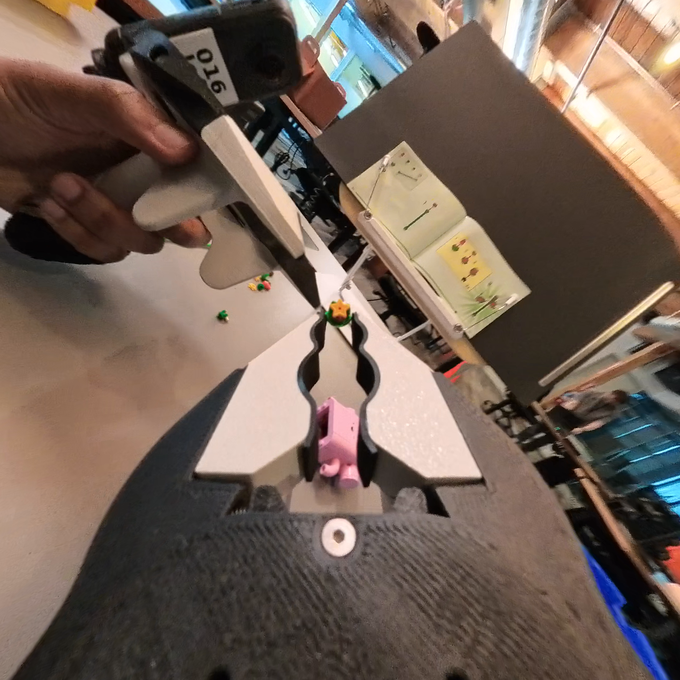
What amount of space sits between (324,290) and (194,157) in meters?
0.37

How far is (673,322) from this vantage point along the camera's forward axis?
4070mm

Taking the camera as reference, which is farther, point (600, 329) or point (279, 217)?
point (600, 329)

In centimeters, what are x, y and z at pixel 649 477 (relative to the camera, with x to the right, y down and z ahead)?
(488.0, 217.1, 450.1)

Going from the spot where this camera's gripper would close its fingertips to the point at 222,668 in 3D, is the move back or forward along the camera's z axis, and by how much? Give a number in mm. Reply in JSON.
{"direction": "back", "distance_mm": 115}

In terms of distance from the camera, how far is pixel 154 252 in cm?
17.2

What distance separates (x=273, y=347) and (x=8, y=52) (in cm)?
42.3

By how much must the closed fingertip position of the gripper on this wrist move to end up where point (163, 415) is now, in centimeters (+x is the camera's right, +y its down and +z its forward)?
(-10.7, 6.1, 2.0)

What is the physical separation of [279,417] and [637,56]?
5062mm

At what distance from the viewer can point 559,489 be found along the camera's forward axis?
4.11 metres

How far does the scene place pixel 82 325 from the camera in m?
0.17

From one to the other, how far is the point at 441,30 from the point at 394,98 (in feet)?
20.07

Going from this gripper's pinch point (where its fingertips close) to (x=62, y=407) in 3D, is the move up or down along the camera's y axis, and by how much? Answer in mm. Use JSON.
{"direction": "down", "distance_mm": 47}

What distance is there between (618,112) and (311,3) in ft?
14.71

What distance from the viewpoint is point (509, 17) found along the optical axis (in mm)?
2880

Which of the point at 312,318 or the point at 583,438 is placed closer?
the point at 312,318

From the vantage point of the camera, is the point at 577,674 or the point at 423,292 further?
the point at 423,292

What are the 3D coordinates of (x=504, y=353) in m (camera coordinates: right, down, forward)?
(0.219, 0.018, 0.379)

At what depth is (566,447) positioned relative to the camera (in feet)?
9.76

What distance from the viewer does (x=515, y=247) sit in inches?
15.00

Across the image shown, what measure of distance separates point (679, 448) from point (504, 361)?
672.6 cm

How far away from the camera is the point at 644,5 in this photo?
2577 millimetres

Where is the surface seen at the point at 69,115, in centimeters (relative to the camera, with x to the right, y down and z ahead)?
(-11.9, -9.9, 12.6)

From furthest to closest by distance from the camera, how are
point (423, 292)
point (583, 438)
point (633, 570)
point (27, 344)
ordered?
point (583, 438) → point (633, 570) → point (423, 292) → point (27, 344)

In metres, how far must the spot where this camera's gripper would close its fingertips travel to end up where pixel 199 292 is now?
0.17

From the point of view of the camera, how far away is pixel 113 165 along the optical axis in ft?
0.50

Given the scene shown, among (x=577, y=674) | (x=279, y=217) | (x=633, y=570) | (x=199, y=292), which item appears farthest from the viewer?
(x=633, y=570)
